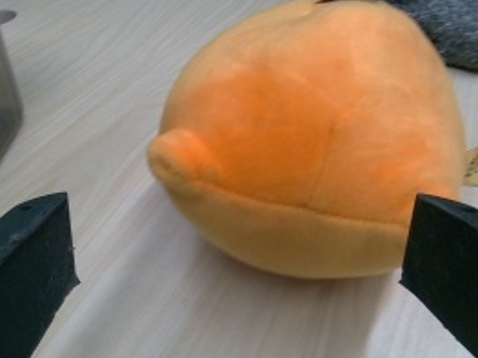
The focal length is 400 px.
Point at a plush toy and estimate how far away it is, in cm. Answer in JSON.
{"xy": [318, 122], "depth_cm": 11.6}
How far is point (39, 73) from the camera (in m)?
0.345
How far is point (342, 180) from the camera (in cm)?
12.2
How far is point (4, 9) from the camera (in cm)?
46.6
